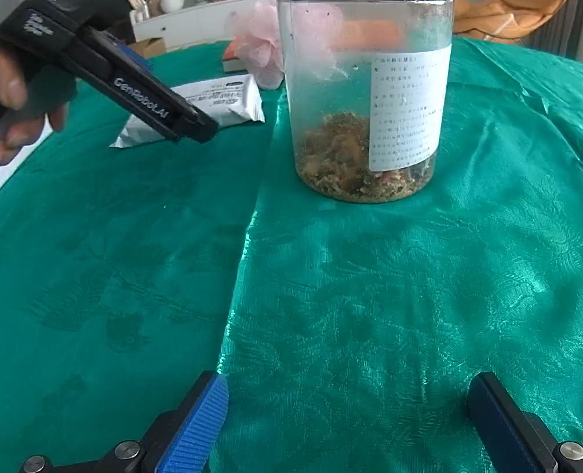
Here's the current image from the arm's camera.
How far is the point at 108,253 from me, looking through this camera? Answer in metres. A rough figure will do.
Approximately 0.18m.
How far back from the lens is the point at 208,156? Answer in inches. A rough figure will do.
Approximately 9in.
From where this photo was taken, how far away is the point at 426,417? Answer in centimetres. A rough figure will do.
Approximately 10cm.
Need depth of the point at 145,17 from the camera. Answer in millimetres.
Approximately 2452mm.
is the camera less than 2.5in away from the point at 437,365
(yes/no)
No.
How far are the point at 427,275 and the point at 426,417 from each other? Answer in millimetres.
Approximately 61mm.
